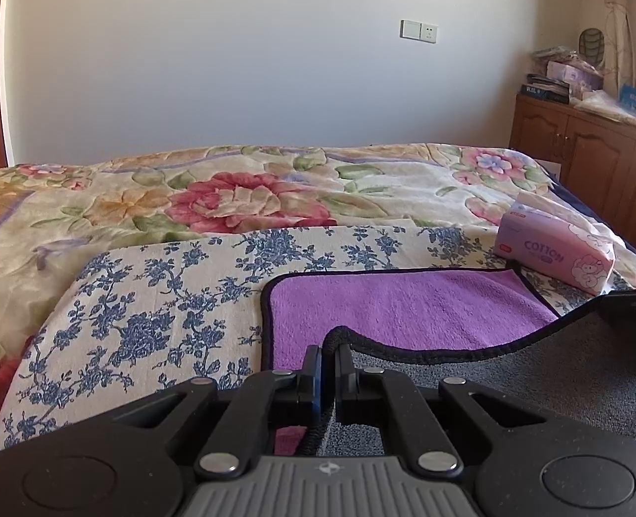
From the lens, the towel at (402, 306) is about 0.333m away.
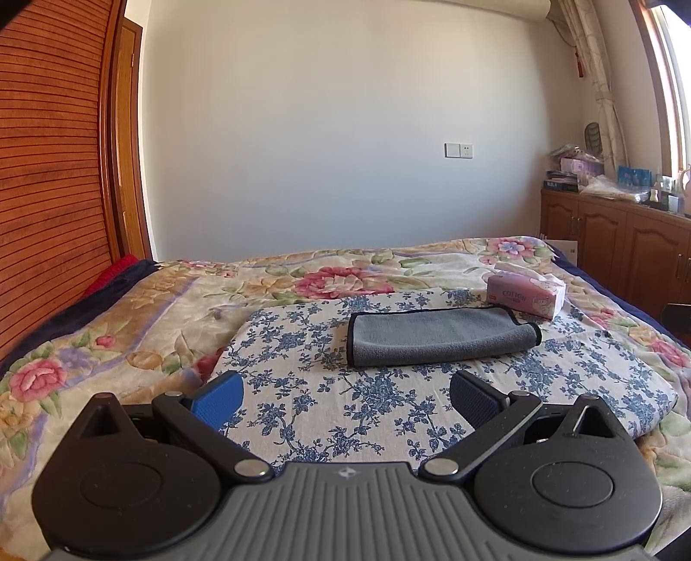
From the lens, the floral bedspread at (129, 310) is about 0.653m away.
